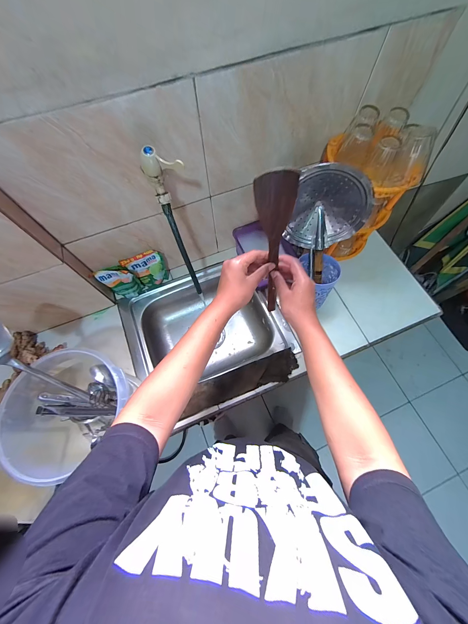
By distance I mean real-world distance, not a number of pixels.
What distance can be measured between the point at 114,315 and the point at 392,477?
799 mm

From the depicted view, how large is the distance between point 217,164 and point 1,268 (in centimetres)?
54.1

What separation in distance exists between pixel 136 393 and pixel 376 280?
2.731ft

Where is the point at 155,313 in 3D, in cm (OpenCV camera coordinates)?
(-28.1, 0.4, 84.3)

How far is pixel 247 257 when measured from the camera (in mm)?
460

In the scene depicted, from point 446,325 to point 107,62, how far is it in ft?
6.973

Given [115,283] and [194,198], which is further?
[115,283]

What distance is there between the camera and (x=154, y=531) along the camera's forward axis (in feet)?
0.720

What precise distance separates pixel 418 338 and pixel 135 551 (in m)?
1.845

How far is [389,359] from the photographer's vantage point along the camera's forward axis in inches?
60.07

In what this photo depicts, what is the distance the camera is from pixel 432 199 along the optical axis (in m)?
1.230

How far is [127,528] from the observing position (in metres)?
0.223

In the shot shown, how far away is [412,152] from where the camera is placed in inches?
18.84

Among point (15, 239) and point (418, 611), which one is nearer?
point (418, 611)

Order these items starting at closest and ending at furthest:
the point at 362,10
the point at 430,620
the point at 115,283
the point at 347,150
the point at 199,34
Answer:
the point at 430,620 < the point at 199,34 < the point at 362,10 < the point at 347,150 < the point at 115,283

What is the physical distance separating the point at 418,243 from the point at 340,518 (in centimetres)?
176.7

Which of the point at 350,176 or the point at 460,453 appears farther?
the point at 460,453

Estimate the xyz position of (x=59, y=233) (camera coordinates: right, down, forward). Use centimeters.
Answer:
(-41.8, -18.8, 56.2)

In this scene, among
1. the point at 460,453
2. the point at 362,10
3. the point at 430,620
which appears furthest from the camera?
the point at 460,453

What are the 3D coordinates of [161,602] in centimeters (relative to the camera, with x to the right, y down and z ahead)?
(-5.2, 20.9, 16.9)

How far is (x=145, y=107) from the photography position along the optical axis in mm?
422

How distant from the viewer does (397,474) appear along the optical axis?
0.309m

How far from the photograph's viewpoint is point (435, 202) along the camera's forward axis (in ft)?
4.084
